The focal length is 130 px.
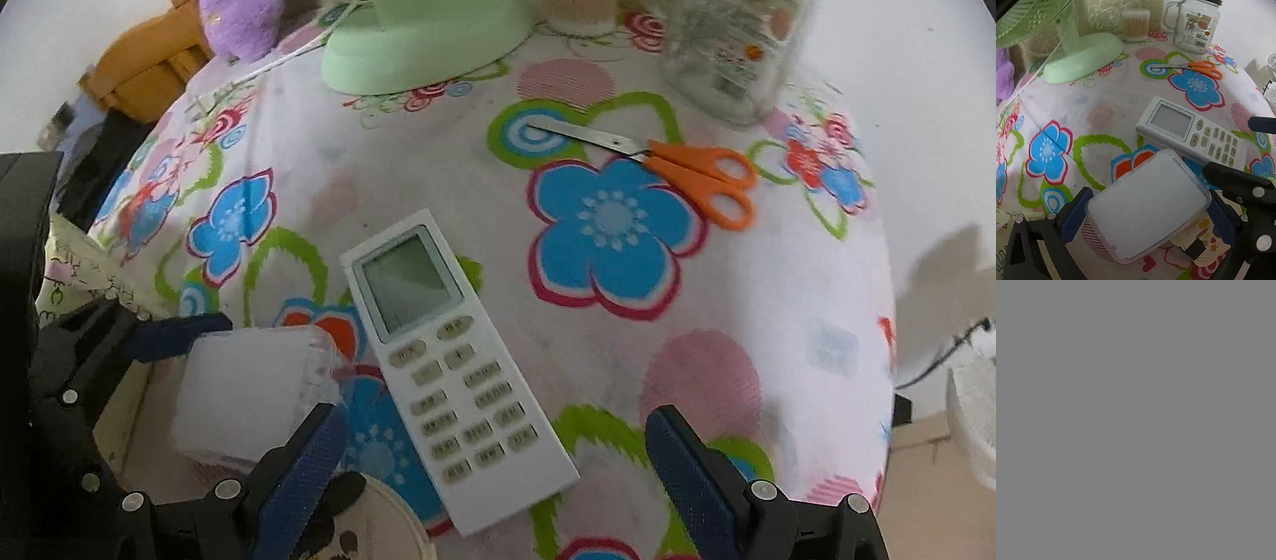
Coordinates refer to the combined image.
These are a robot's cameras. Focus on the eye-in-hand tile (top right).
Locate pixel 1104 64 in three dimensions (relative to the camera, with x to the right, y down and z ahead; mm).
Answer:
(-54, -125, 190)

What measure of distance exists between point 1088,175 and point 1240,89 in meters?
0.27

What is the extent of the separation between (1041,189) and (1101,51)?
225 mm

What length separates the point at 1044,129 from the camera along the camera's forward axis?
0.15 meters

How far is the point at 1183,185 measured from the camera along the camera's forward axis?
8.2 cm

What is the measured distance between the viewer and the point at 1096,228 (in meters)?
0.08

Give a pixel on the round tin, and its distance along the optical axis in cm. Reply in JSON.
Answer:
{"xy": [1205, 238], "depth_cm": 8.4}

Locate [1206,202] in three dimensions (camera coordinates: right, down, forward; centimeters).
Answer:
(4.9, 4.3, 7.5)

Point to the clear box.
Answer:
(1148,206)

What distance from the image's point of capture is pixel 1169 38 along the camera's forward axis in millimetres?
238

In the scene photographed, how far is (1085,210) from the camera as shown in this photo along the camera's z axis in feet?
0.28

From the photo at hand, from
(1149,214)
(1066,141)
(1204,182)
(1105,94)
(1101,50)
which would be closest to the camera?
(1149,214)

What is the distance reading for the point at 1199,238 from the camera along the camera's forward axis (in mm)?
85

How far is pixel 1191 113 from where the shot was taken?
12.5cm

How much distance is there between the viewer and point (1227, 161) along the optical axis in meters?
0.10

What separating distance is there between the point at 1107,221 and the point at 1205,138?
0.11 metres

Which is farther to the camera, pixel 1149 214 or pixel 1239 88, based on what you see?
pixel 1239 88

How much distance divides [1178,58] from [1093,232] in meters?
0.28

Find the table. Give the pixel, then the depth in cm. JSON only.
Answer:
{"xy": [1107, 103], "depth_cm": 15.6}
